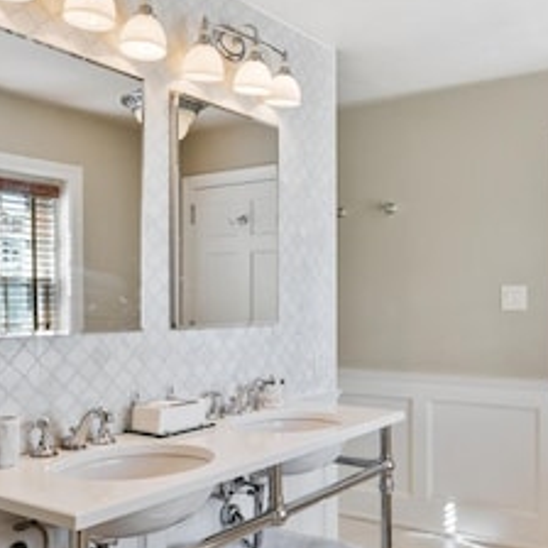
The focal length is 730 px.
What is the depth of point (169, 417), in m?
2.21
